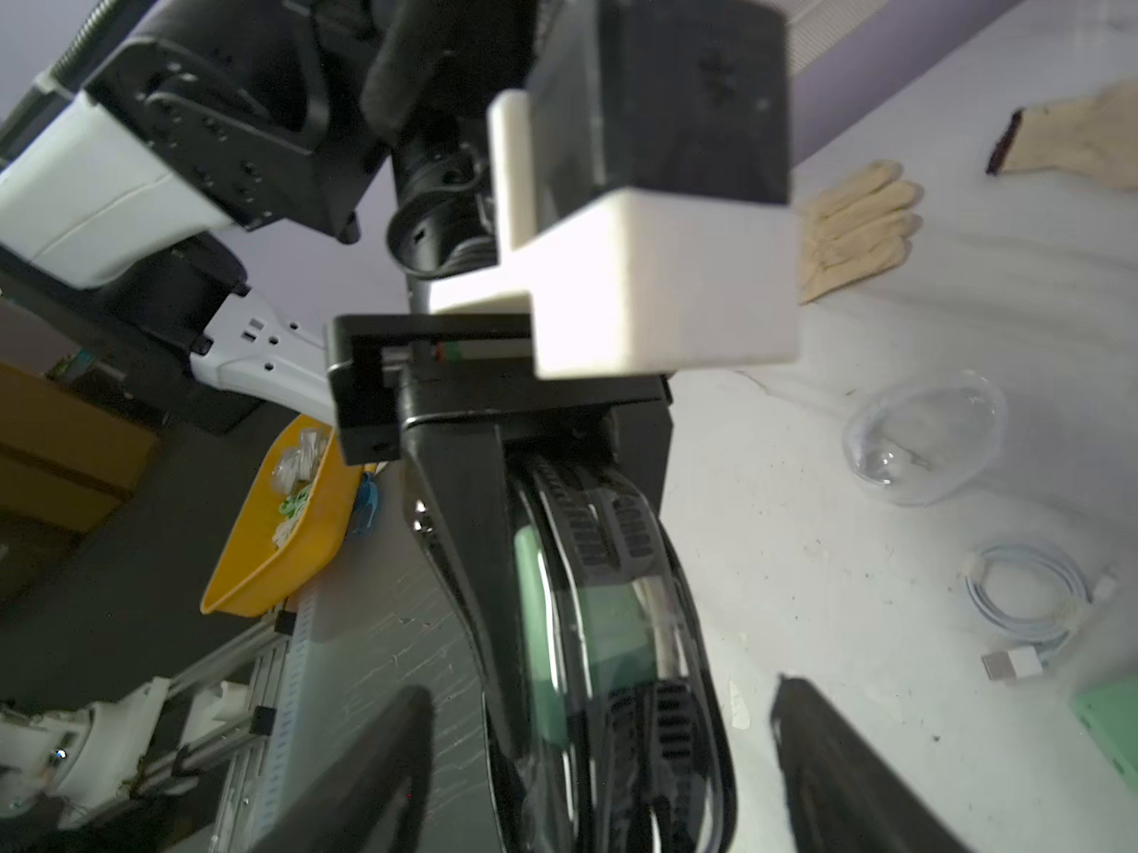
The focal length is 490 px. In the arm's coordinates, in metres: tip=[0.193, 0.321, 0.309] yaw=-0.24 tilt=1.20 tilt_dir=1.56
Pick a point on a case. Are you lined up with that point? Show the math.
Case: pixel (612, 747)
Where the gripper would land, going straight down: (643, 727)
Offset right in the image ≈ -0.006 m
Offset up in the image ≈ -0.004 m
Image right, in the arm's axes = (cos(yaw), sin(yaw)) = (cos(-0.24), sin(-0.24)) = (0.971, -0.238)
Image up, in the arm's axes = (-sin(yaw), cos(yaw)) = (0.238, 0.971)
Move = offset right × image right + offset up × image up = -0.006 × (0.971, -0.238) + (-0.004) × (0.238, 0.971) = (-0.007, -0.002) m
New position = tip + move = (0.193, 0.321) + (-0.007, -0.002) = (0.186, 0.319) m
Length of the move = √((-0.007)² + (-0.002)²) = 0.007 m
Lined up (within 0.02 m)? 0.007 < 0.02, so yes
